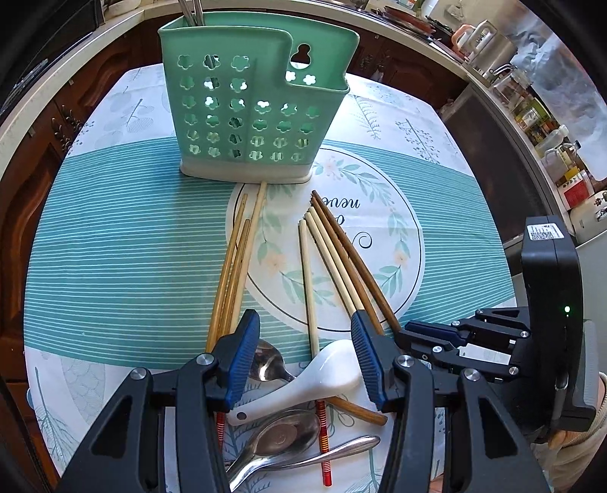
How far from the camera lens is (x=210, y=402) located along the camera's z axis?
0.213 feet

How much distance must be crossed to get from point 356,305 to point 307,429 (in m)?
0.105

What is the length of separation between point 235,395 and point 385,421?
0.154 m

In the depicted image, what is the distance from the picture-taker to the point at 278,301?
173mm

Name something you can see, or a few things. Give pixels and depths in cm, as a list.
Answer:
- white ceramic spoon [323, 375]: 13.7 cm
- green perforated utensil holder [258, 99]: 12.5 cm

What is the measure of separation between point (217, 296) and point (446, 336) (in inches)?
6.97

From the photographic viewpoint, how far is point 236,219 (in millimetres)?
186

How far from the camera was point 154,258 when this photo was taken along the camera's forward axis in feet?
0.518

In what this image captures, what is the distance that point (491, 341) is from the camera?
0.134 metres

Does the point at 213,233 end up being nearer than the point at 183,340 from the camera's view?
No

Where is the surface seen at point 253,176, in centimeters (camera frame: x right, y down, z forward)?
(-4.2, -7.2, 19.5)

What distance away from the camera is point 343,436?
0.145 m

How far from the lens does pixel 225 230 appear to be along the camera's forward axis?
0.181 m

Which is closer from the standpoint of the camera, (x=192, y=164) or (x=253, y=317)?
(x=253, y=317)

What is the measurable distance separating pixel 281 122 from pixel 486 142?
2.634ft

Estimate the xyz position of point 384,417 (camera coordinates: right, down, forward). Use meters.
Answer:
(0.069, 0.135, 0.155)

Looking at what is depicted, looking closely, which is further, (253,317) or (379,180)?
(379,180)

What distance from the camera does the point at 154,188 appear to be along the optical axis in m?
0.176
